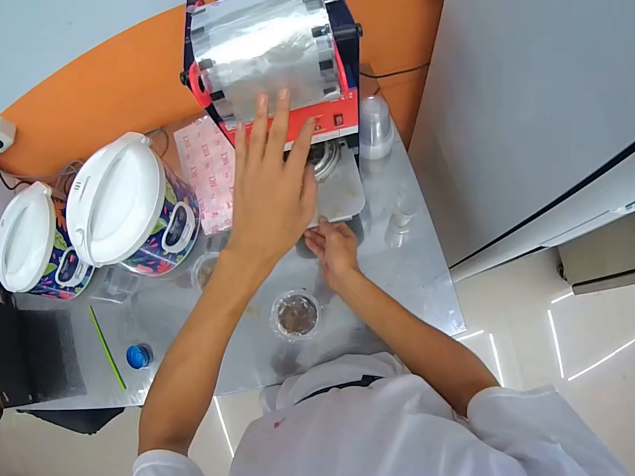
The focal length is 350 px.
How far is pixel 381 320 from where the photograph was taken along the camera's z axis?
0.474 m

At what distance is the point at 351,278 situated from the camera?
1.681 ft

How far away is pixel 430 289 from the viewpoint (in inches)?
26.76

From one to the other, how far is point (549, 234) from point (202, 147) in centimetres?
77.9

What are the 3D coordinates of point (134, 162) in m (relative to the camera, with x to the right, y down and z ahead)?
(-0.342, -0.138, 0.576)

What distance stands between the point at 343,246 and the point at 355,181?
14.1cm

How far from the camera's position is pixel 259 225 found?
35.0 centimetres

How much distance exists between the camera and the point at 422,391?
1.277ft

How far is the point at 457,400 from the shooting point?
38.5 centimetres

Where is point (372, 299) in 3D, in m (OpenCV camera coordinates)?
(0.079, 0.089, 0.494)

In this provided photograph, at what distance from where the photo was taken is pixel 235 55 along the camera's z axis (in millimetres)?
301

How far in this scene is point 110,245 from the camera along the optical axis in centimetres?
55.8

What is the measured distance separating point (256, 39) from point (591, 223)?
49.9 cm

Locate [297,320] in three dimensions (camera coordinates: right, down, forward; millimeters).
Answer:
(-37, 147, 613)

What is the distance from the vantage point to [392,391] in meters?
0.366
